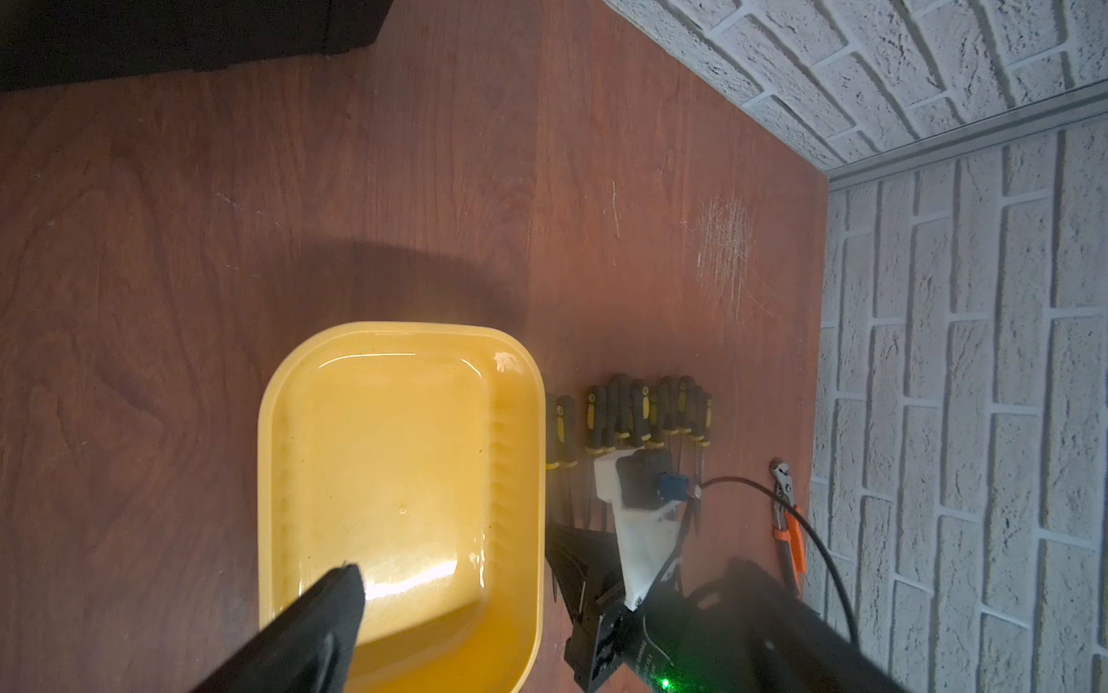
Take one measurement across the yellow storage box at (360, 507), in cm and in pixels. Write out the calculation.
Real span: about 16.7 cm
Endpoints: (258, 507), (545, 507)
Span in pixels = 545 - 258 = 287 px
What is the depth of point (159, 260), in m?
0.211
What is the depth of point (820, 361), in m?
0.714
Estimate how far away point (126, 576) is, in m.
0.207
